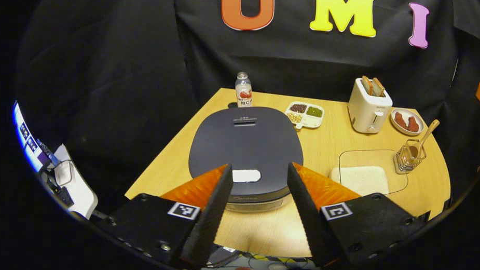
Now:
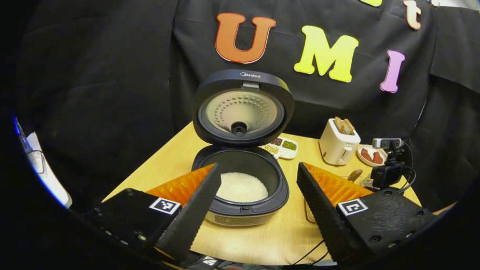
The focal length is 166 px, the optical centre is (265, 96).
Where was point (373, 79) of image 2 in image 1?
[400, 33]
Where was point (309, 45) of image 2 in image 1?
[321, 1]
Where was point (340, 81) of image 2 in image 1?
[364, 37]
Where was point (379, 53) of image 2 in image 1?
[400, 6]
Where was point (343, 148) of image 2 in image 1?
[373, 113]
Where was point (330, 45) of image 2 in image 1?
[345, 0]
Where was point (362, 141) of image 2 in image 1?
[395, 103]
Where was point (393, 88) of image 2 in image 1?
[423, 43]
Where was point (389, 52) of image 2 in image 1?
[411, 4]
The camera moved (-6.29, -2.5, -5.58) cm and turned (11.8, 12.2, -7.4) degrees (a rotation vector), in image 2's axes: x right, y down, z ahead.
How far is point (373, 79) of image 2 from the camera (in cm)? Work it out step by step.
In image 1: (400, 33)
Lens distortion: too large to triangulate
Depth by eye ≈ 83.2 cm
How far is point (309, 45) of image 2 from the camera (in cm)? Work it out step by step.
In image 1: (321, 1)
Lens distortion: too large to triangulate
Depth by eye ≈ 81.7 cm
